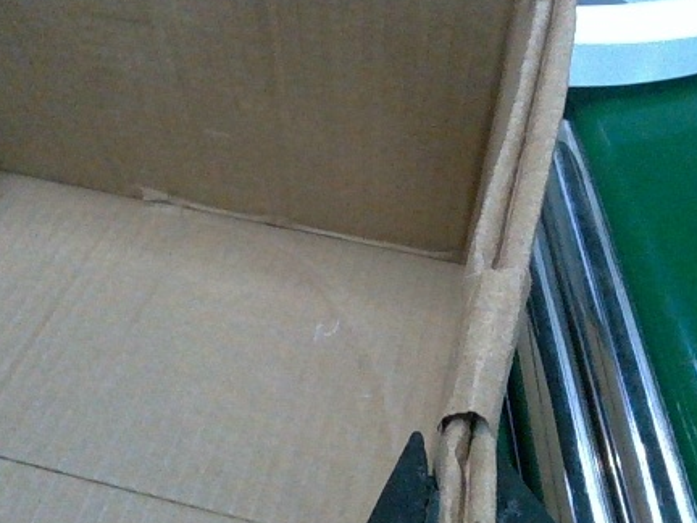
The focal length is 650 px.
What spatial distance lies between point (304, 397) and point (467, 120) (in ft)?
0.446

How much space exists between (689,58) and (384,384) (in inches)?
12.02

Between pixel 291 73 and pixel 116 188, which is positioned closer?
pixel 291 73

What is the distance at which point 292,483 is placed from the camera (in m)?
0.260

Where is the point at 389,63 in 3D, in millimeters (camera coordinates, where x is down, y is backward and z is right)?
(-72, -240, 15)

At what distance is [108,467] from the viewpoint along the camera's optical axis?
0.879 ft

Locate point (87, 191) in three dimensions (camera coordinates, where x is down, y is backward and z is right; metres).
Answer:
(-0.037, -0.357, -0.139)

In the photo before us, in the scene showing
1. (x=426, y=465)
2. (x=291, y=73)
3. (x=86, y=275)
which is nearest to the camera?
(x=426, y=465)

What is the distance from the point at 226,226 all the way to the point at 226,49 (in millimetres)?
108

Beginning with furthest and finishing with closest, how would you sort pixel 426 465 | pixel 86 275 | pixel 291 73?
pixel 86 275
pixel 291 73
pixel 426 465

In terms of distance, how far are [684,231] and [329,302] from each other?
8.25 inches

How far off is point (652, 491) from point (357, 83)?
0.212 metres

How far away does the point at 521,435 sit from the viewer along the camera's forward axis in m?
0.286

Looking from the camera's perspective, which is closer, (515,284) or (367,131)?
(515,284)

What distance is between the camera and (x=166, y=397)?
28.7 cm

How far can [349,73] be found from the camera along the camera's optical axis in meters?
0.249

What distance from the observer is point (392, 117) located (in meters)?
0.260

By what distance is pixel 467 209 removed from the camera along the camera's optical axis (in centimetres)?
29.4

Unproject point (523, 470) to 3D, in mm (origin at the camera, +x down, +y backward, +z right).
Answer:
(93, -278, 77)

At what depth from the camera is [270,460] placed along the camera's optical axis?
267 millimetres

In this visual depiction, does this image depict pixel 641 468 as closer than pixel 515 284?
No

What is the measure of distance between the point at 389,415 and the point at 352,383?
2.3 cm

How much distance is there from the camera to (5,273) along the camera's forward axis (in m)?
0.329
